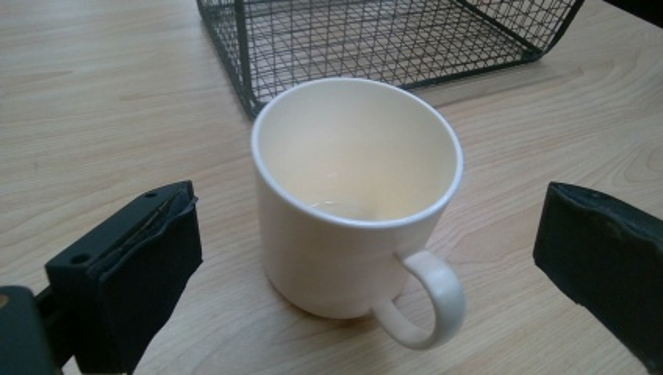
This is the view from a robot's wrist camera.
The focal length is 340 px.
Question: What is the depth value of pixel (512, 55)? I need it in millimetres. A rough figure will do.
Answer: ~367 millimeters.

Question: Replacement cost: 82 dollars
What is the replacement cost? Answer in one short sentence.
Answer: The replacement cost is 82 dollars.

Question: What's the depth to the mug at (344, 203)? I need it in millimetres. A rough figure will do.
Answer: ~211 millimeters.

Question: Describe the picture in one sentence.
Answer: A white mug stands on a light wood-grain surface between two dark gripper fingers, with a black wire mesh basket behind it.

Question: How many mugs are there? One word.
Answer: One

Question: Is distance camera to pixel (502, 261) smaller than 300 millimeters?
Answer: Yep.

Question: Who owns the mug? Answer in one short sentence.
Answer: I can't tell from the photo who owns it.

